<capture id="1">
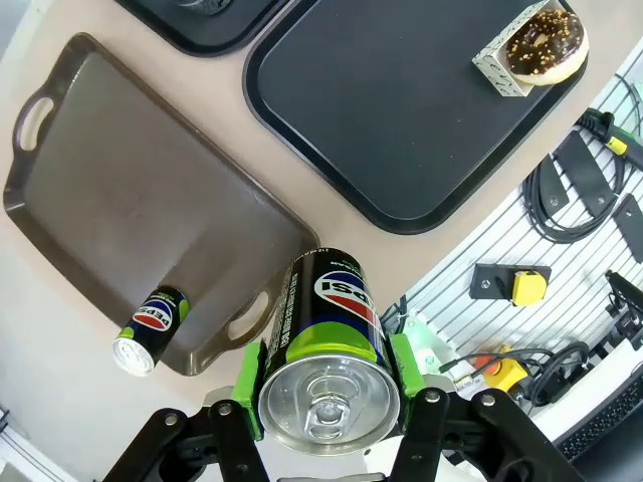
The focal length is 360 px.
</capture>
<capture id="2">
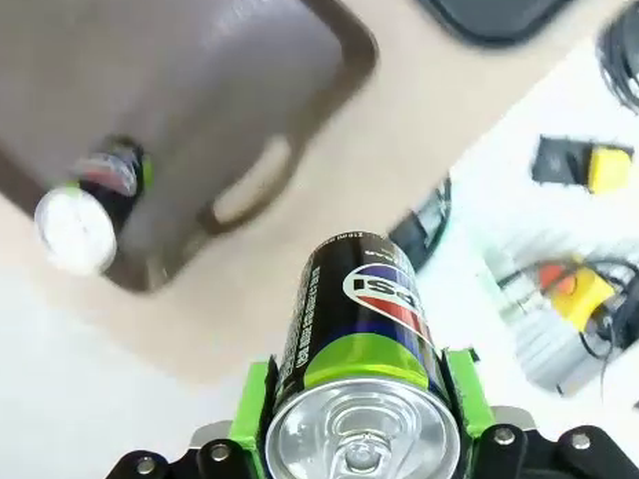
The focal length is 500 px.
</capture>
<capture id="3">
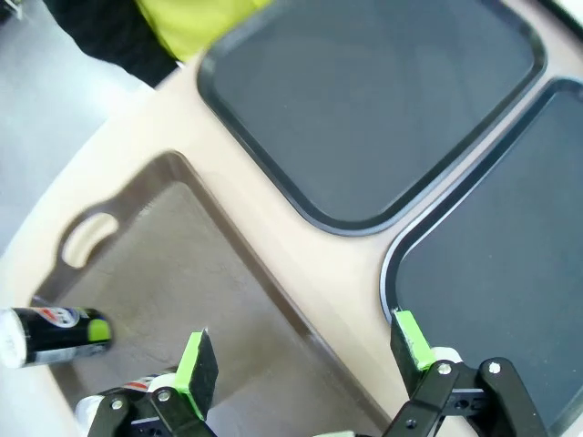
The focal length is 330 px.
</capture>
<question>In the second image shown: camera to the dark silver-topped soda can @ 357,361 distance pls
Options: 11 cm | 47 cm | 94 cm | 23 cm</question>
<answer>11 cm</answer>
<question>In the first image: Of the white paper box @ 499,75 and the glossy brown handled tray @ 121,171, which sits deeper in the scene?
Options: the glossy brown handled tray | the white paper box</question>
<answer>the glossy brown handled tray</answer>
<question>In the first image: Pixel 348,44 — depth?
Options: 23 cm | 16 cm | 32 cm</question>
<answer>32 cm</answer>
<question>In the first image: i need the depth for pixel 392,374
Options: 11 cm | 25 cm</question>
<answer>11 cm</answer>
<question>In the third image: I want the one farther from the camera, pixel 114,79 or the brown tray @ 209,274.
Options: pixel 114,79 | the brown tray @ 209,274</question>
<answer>pixel 114,79</answer>
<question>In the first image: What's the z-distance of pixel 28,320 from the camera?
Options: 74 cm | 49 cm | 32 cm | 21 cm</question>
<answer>49 cm</answer>
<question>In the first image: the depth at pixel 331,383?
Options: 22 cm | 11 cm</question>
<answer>11 cm</answer>
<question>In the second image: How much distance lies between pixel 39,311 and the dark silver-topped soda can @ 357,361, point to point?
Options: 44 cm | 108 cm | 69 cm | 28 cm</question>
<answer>44 cm</answer>
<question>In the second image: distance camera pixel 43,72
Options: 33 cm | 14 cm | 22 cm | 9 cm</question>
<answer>33 cm</answer>
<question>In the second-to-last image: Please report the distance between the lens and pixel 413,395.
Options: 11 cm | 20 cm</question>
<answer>11 cm</answer>
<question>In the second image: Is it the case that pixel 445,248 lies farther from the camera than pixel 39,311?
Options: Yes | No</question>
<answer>Yes</answer>
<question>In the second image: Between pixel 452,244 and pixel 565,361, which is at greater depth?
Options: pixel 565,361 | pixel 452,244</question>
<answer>pixel 565,361</answer>
